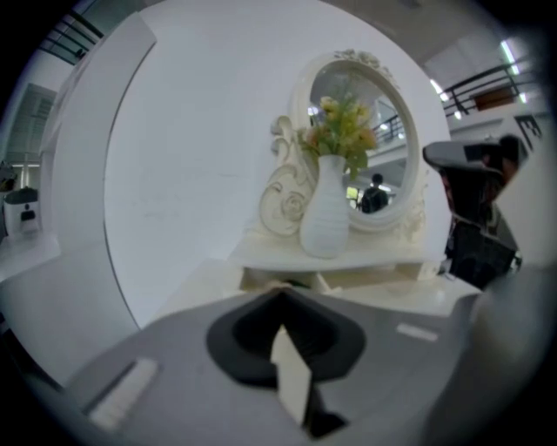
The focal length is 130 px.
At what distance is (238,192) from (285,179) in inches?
5.30

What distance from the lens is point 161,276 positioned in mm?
374

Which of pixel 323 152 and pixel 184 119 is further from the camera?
pixel 184 119

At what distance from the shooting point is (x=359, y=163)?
243 mm

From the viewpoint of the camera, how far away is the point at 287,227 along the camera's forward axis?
0.333 m

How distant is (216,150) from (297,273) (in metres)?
0.381

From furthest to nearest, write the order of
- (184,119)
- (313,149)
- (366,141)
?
(184,119) → (313,149) → (366,141)

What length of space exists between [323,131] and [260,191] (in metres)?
0.213

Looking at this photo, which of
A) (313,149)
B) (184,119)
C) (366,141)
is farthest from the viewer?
(184,119)

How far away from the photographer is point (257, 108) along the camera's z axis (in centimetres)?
30.9

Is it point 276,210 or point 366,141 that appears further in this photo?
point 276,210

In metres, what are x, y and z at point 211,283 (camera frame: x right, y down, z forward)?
(-0.162, 0.146, 0.279)

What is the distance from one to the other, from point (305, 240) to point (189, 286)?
290 mm

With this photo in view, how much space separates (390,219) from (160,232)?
0.761 m

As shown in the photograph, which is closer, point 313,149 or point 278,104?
point 313,149

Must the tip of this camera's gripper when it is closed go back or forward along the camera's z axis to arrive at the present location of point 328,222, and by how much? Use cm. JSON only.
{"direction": "forward", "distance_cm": 11.9}

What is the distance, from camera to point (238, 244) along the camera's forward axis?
11.27 inches

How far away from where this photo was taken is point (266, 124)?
1.048ft

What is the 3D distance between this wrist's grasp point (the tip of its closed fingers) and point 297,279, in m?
0.156

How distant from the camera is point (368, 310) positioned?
6.0 centimetres

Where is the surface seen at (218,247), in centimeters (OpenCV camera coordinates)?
(-18.3, 7.5, 37.2)

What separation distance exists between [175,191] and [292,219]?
36.4 centimetres

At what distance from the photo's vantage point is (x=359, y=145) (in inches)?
8.04

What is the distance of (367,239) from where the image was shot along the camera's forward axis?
14.40 inches

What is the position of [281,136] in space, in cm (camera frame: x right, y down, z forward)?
(0.5, -22.1, 29.8)

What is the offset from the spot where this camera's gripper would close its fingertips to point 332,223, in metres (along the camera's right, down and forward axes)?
(0.087, -0.053, 0.118)

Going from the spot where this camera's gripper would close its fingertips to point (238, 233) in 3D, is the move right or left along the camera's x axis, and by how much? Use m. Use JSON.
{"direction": "left", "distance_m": 0.125}
